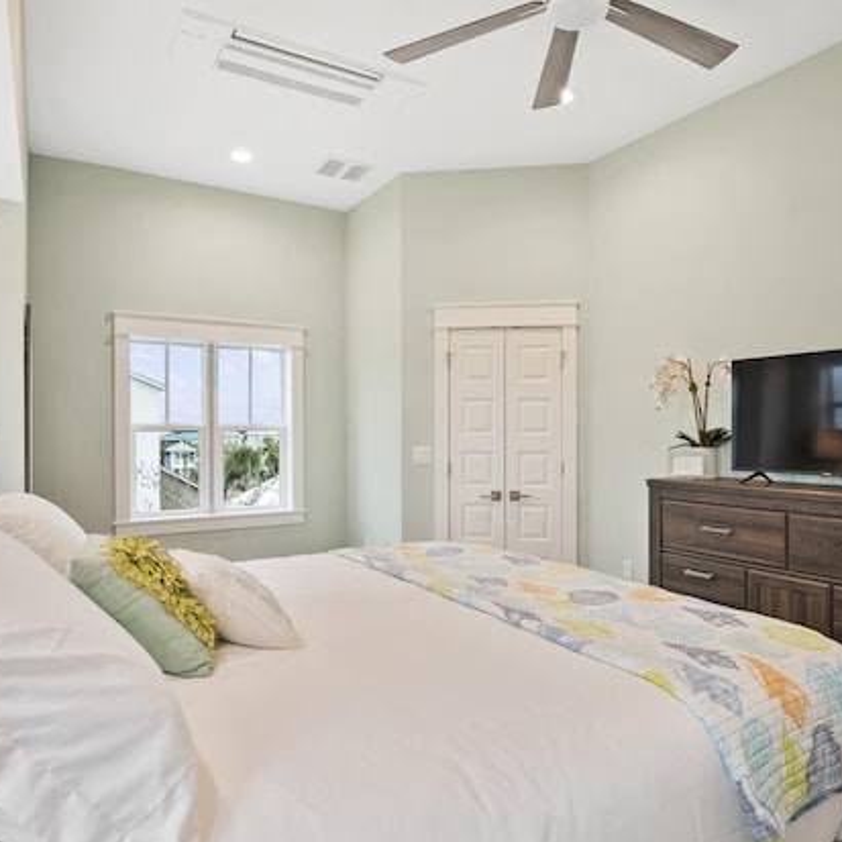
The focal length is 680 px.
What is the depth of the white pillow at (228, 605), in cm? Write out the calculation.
Opposite edges: (169, 552), (302, 644)
Actual size ≈ 40.9 cm
Size in the image = √((302 - 169)² + (644 - 552)²) = 162 px
Depth = focal length × actual size / size in the image = 680 × 40.9 / 162 = 171.7 cm
